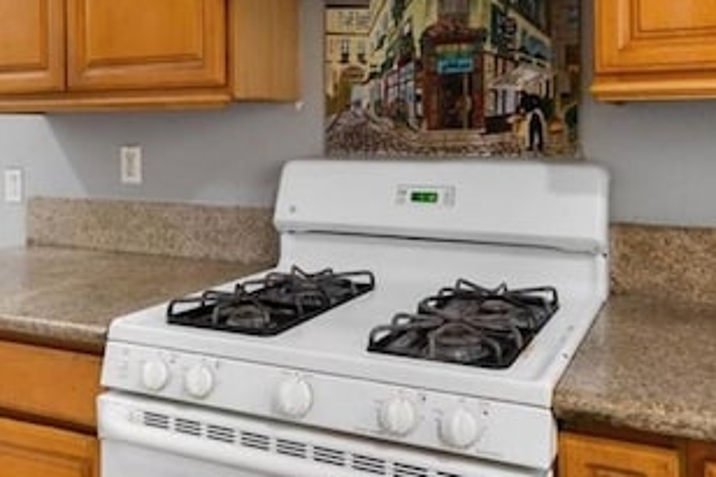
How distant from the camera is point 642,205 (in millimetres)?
1722

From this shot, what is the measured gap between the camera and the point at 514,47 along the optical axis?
5.87 feet

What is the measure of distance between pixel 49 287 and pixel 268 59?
2.40ft

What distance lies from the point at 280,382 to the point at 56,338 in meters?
0.53

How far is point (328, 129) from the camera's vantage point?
6.73 ft

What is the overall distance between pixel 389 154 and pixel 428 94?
0.18 metres

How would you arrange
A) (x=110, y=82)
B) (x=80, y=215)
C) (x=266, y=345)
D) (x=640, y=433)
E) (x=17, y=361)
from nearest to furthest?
(x=640, y=433) < (x=266, y=345) < (x=17, y=361) < (x=110, y=82) < (x=80, y=215)

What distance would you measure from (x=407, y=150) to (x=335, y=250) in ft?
0.97

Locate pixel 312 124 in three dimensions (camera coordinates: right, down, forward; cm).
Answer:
(-12, -30, 208)

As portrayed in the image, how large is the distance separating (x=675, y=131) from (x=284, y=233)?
92 cm

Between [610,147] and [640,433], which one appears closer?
[640,433]

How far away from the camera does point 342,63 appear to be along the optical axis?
79.1 inches

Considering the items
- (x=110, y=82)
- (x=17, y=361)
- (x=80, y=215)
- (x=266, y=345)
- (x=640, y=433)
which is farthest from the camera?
(x=80, y=215)

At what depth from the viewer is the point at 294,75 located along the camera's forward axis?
2.05 meters

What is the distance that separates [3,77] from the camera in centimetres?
211

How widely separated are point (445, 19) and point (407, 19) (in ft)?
0.32

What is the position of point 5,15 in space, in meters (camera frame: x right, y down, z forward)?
(-0.92, -0.58, 2.08)

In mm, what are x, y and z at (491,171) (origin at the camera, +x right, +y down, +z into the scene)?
(285, -146, 1718)

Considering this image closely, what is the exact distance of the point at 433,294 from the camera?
67.8 inches

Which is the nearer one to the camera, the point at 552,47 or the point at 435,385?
the point at 435,385

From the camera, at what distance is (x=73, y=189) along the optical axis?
249 cm

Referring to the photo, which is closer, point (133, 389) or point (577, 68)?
point (133, 389)

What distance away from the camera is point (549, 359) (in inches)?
49.0
